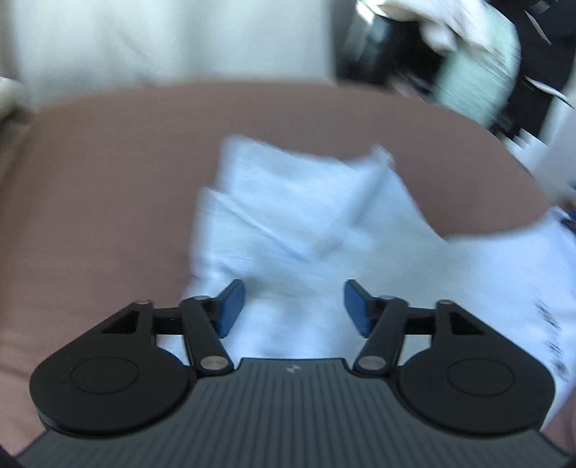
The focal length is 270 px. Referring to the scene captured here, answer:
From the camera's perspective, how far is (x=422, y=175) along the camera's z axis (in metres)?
0.353

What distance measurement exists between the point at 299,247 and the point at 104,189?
213 millimetres

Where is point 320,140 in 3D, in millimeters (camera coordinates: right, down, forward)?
(39, -115, 350)

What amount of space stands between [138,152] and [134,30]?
1.338 ft

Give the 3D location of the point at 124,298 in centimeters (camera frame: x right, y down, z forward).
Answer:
(-13.0, 5.5, 17.5)

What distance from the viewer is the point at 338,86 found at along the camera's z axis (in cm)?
50.6

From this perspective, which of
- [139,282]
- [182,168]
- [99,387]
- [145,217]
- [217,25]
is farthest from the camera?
[217,25]

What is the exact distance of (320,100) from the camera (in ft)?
1.440

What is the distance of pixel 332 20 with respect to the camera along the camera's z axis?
2.038 ft

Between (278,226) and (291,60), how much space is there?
1.852 feet

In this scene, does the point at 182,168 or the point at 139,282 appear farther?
the point at 182,168

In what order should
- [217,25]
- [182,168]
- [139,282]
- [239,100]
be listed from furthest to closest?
1. [217,25]
2. [239,100]
3. [182,168]
4. [139,282]

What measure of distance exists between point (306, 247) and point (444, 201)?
231mm

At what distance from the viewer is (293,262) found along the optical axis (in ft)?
0.685

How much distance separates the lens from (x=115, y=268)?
0.188 m

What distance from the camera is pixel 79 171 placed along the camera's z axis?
0.797ft

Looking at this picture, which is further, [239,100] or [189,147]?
[239,100]

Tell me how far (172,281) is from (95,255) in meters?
0.080

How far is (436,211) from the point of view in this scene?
1.012 feet

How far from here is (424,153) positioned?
1.307 ft

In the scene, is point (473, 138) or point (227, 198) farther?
point (473, 138)

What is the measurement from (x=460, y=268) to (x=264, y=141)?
0.276 m

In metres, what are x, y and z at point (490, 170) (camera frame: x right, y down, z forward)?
(0.412, -0.117, 0.443)
